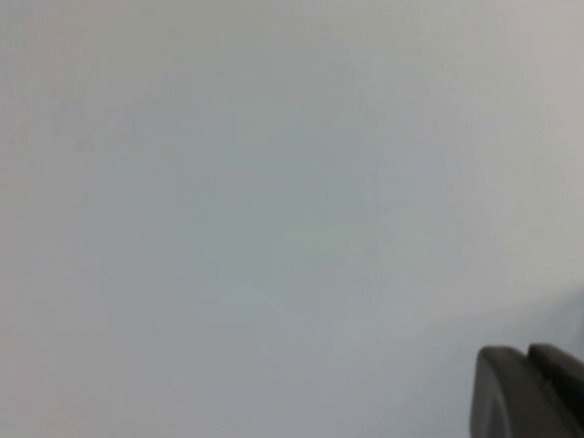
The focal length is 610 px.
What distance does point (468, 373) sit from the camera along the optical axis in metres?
0.564

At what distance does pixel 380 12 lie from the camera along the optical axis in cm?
55.7

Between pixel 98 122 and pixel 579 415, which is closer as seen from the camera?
pixel 579 415

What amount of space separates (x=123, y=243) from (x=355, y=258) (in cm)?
20.9

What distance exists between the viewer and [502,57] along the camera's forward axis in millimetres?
566

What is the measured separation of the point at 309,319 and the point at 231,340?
73mm

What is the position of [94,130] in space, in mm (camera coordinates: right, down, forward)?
(-175, -78, 539)

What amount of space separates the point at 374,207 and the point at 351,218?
0.024 metres

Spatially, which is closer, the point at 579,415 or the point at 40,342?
the point at 579,415

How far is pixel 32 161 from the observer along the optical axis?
1.759 ft

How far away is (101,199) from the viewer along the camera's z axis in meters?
0.540

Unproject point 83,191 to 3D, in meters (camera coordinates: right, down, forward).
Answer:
(-0.185, -0.025, 0.539)

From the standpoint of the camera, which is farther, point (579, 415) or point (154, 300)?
point (154, 300)

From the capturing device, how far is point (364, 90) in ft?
1.824

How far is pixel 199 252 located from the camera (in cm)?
54.6

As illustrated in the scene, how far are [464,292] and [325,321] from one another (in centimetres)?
13.2

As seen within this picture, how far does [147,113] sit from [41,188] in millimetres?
114

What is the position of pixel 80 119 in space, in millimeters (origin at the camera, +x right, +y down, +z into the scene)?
(-187, -88, 539)

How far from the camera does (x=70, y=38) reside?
537 millimetres

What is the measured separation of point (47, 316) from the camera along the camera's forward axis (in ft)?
1.764

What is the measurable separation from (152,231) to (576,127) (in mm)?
398
